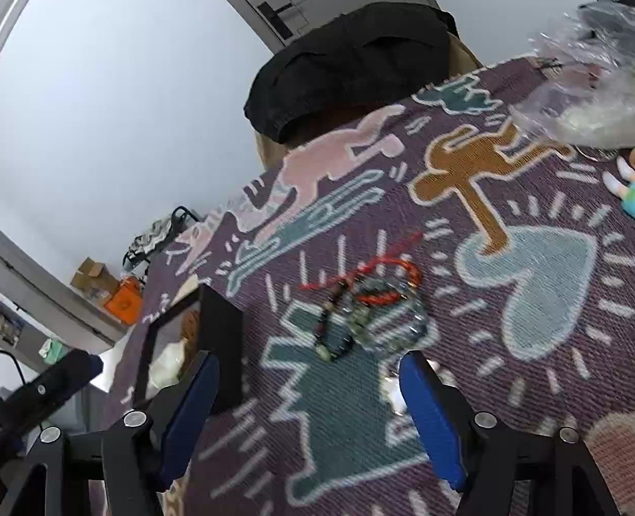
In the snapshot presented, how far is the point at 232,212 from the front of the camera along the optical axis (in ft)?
1.699

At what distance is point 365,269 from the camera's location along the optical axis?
0.273 meters

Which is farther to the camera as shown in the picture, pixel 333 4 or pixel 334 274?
pixel 333 4

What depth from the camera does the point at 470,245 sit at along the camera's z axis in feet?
0.743

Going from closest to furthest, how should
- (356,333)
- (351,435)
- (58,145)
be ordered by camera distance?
(351,435) → (356,333) → (58,145)

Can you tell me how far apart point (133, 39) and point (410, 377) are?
1889 mm

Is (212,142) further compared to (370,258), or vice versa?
(212,142)

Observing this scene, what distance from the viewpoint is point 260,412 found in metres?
0.237

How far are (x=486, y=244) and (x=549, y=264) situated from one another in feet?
0.178

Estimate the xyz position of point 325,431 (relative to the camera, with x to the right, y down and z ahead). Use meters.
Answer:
(0.006, 0.120, 0.196)

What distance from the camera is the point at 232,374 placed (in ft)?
0.878

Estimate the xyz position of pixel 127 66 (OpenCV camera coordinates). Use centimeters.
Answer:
(-101.2, -106.0, 125.4)

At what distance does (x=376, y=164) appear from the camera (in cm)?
37.7

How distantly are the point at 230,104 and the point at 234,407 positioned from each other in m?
1.627

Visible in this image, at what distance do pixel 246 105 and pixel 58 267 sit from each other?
8.641ft

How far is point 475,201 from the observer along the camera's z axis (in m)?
0.250

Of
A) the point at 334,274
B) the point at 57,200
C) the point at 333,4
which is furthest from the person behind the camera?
the point at 57,200

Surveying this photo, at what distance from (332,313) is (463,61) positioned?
21.38 inches

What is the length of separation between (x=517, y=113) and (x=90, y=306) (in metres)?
3.039

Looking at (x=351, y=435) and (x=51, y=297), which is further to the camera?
(x=51, y=297)

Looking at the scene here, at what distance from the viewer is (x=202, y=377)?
97 mm

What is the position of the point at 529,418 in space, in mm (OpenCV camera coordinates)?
(117, 85, 127)

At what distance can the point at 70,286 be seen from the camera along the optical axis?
83.70 inches
